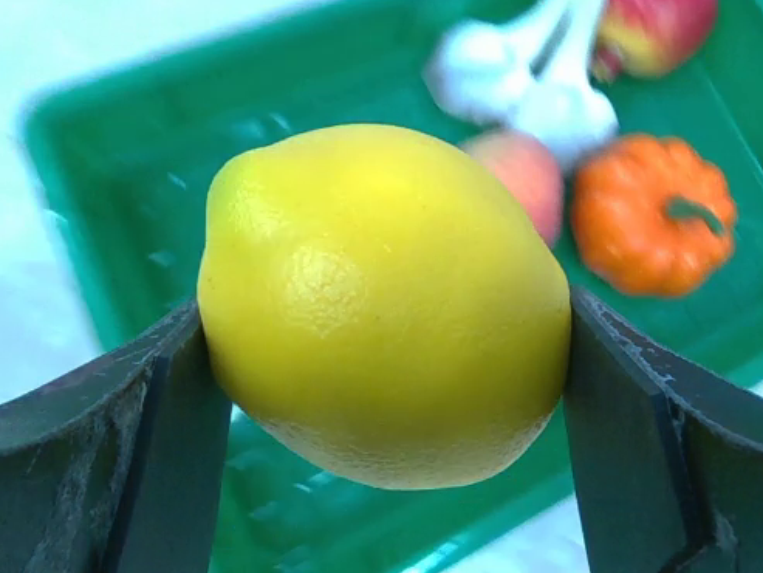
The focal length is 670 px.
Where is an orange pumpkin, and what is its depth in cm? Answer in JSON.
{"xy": [650, 199], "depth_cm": 31.9}
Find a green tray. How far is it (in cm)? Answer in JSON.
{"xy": [132, 137], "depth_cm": 32.2}
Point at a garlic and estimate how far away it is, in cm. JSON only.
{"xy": [477, 70], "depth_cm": 36.2}
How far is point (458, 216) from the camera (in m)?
0.111
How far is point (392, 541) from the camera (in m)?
0.283
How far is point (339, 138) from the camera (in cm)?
11.9
